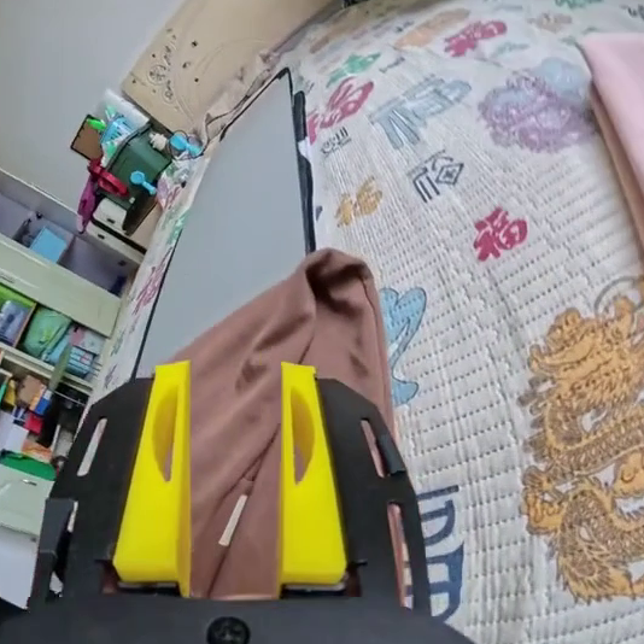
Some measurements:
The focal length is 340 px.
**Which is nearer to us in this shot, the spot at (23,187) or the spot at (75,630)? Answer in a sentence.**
The nearer to the camera, of the spot at (23,187) and the spot at (75,630), is the spot at (75,630).

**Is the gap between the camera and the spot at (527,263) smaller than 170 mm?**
no

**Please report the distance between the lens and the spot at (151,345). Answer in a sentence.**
The distance from the camera to the spot at (151,345) is 761 mm.

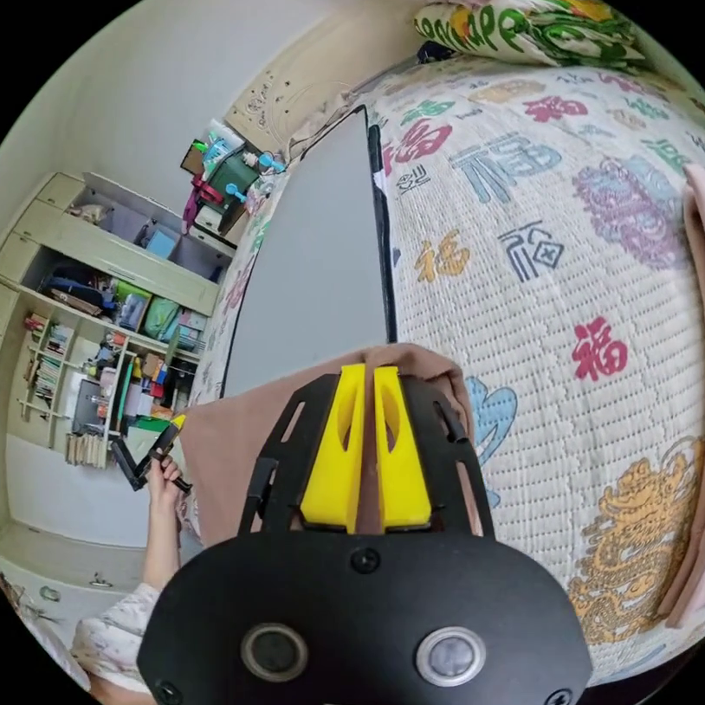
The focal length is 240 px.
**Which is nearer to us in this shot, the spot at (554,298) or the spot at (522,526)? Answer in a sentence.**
The nearer to the camera, of the spot at (554,298) and the spot at (522,526), is the spot at (522,526).

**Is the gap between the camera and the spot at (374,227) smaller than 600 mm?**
yes

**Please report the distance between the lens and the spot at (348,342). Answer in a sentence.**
The distance from the camera to the spot at (348,342) is 352 mm.

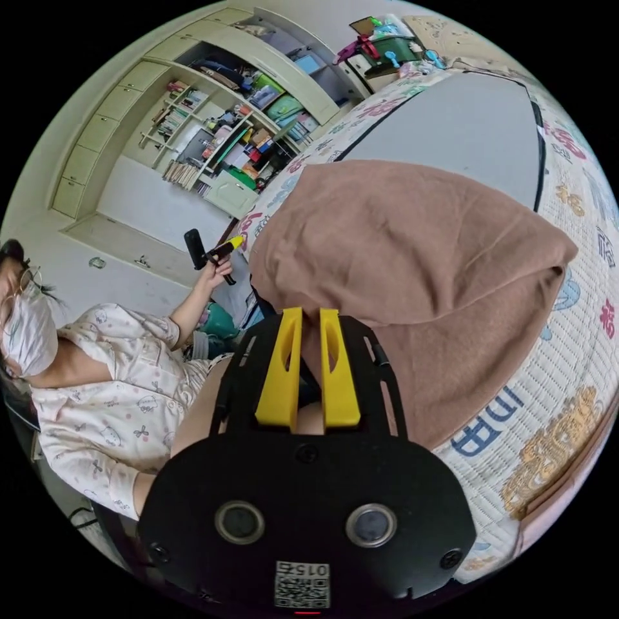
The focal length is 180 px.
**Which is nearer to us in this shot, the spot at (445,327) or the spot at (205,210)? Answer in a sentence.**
The nearer to the camera, of the spot at (445,327) and the spot at (205,210), is the spot at (445,327).

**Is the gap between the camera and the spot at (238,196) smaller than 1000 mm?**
no

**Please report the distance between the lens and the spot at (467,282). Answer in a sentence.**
The distance from the camera to the spot at (467,282) is 177 mm.

